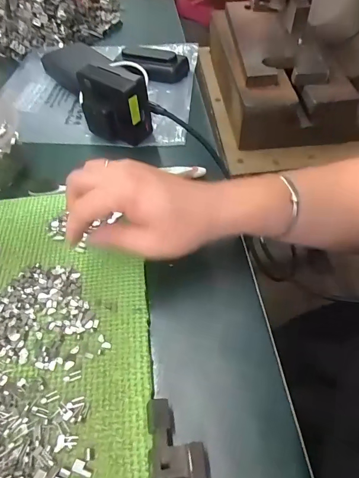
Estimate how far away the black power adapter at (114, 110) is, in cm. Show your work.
Endpoints: (114, 67), (114, 142)
True span ≈ 8.4 cm
Span in the image = 142 − 67 = 75 px
Focal length ≈ 340 px
Distance = focal length × true span ÷ span in the image = 340 × 8.4 ÷ 75 = 38.1 cm
